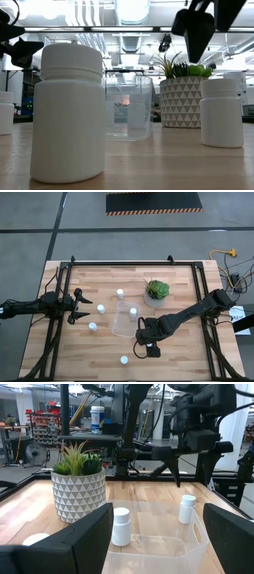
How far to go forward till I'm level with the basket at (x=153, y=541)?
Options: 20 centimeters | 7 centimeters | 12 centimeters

20 centimeters

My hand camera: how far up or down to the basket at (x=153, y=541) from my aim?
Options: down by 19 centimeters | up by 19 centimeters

down by 19 centimeters

